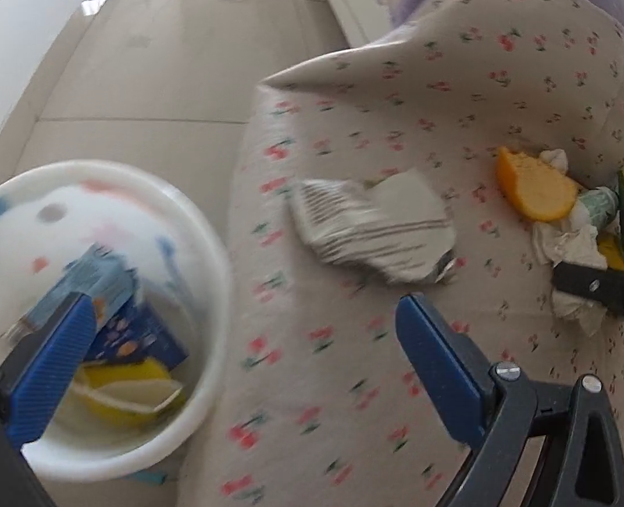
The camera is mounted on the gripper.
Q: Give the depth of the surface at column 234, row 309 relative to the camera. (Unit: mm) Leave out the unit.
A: 170
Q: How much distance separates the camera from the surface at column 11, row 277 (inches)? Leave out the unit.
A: 7.7
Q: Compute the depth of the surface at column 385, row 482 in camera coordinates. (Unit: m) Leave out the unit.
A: 0.149
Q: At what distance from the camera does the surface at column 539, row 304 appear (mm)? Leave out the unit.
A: 218
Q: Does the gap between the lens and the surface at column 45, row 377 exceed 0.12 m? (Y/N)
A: N
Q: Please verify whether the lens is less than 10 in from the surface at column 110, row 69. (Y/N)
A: N
